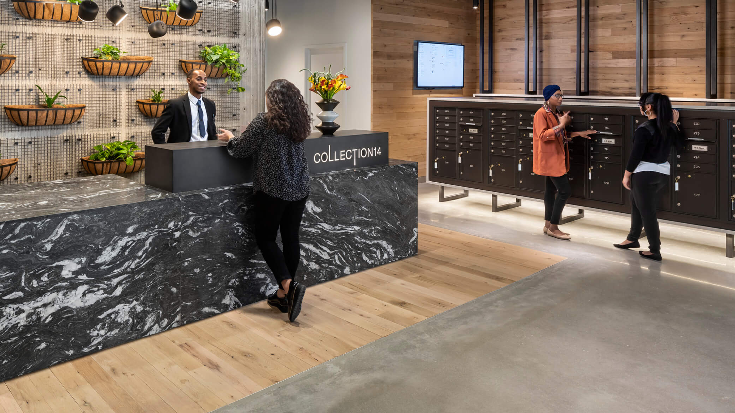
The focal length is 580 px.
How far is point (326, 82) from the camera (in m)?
4.477
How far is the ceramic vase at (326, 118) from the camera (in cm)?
448.4
